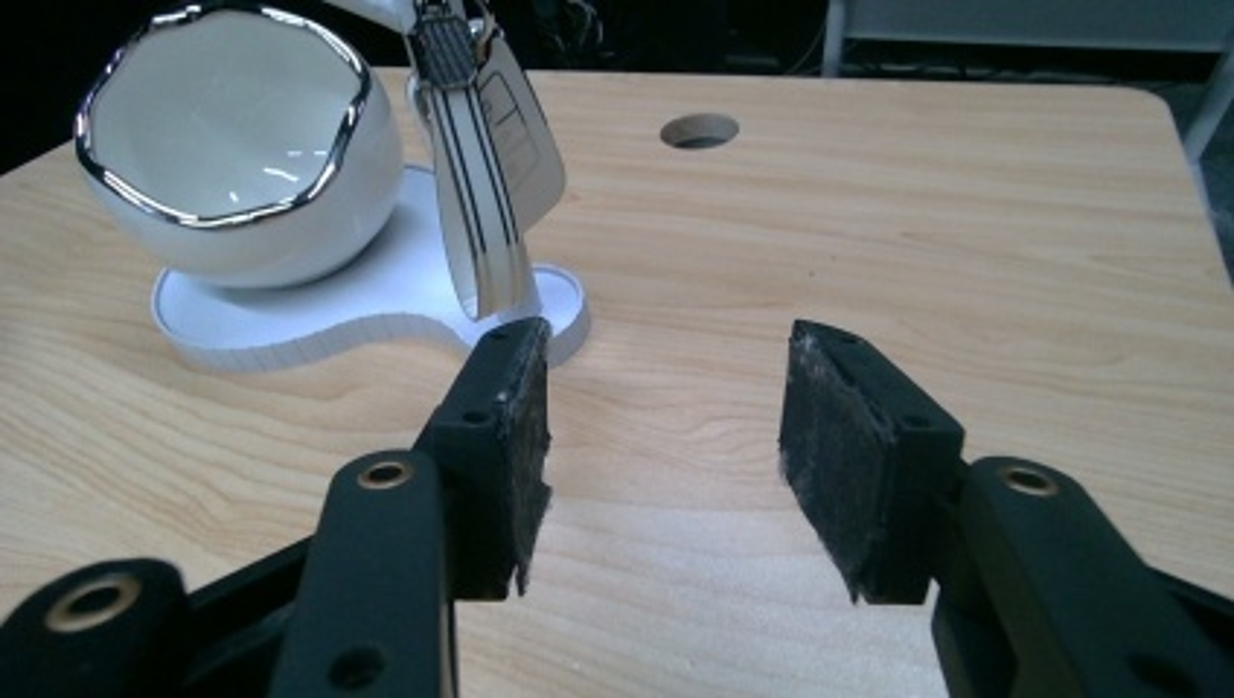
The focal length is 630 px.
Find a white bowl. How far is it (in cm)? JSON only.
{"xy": [237, 135], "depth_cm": 32.4}
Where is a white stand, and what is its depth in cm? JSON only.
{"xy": [243, 330], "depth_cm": 29.4}
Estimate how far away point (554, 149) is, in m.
0.223
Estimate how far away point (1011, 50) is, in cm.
162.5
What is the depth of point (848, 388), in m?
0.085
